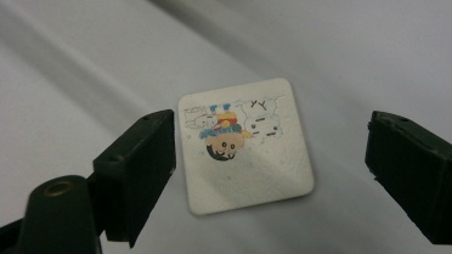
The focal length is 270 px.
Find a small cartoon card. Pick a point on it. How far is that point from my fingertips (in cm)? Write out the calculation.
Where the fingertips would meet: at (268, 123), depth: about 11.2 cm
Small cartoon card: at (247, 163), depth: about 12.4 cm
Forward = object depth - fingertip depth = 12.4 - 11.2 = 1.2 cm
Right of the fingertips: about -0.9 cm
Down from the fingertips: about 1.9 cm
Total distance = sqrt(forward^2 + right^2 + down^2) = sqrt(1.2^2 + (-0.9)^2 + 1.9^2) = 2.4 cm
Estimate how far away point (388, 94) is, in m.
0.134
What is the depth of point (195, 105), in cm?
13.4
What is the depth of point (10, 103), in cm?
14.0
